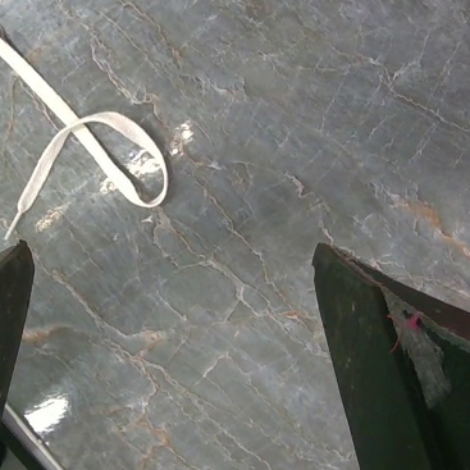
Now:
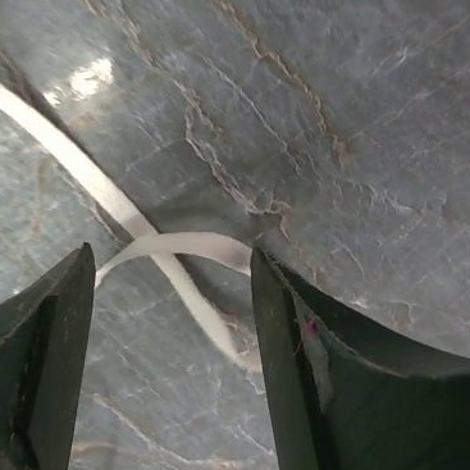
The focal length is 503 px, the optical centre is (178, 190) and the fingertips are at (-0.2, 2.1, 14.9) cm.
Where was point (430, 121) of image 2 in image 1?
[221, 32]
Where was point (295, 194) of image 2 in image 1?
[158, 87]
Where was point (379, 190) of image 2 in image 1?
[205, 79]
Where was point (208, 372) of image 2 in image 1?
[128, 239]
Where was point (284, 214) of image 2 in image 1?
[155, 102]
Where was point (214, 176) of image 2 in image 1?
[110, 80]
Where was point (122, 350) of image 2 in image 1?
[69, 225]
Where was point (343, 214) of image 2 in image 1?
[188, 98]
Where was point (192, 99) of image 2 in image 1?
[93, 33]
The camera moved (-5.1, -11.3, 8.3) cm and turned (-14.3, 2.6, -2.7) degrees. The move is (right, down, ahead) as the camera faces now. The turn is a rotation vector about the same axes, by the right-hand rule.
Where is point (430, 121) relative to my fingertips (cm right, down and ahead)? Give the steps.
In image 1: (221, 32)
Lens distortion: small
Corrected for the turn = (221, 32) rotated by (14.3, -2.6, 2.7) degrees = (213, -118)
Disparity in y = -118 - 121 = -239 px
Pixels from centre = -118 - 190 = -308 px
Depth = (focal length × move down - pixels from centre × move ahead) / disparity = (503 × (-11.3) - (-308) × 8.3) / (-239) = (-5683.9 - (-2556.4)) / (-239) = -3127.5 / (-239) = 13.1 cm
Right of the camera = (x - centre x) × depth / focal length = (430 - 178) × 13.1 / 503 = 6.6 cm
Down from the camera = (y - centre y) × depth / focal length = (121 - 190) × 13.1 / 503 = -1.8 cm
Offset = (right, down, depth) - fingertips = (6.6, -1.8, 13.1) - (-0.2, 2.1, 14.9) = (6.8, -3.9, -1.8) cm
Between the fingers? no
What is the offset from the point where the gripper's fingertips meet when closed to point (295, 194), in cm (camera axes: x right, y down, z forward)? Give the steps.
In image 1: (158, 87)
Lens distortion: small
Corrected for the turn = (158, 87) rotated by (14.3, -2.6, 2.7) degrees = (141, -56)
Disparity in y = -56 - 194 = -250 px
Pixels from centre = -56 - 190 = -246 px
Depth = (focal length × move down - pixels from centre × move ahead) / disparity = (503 × (-11.3) - (-246) × 8.3) / (-250) = (-5683.9 - (-2041.8)) / (-250) = -3642.1 / (-250) = 14.6 cm
Right of the camera = (x - centre x) × depth / focal length = (295 - 178) × 14.6 / 503 = 3.4 cm
Down from the camera = (y - centre y) × depth / focal length = (194 - 190) × 14.6 / 503 = 0.1 cm
Offset = (right, down, depth) - fingertips = (3.4, 0.1, 14.6) - (-0.2, 2.1, 14.9) = (3.6, -2.0, -0.3) cm
Between the fingers? maybe
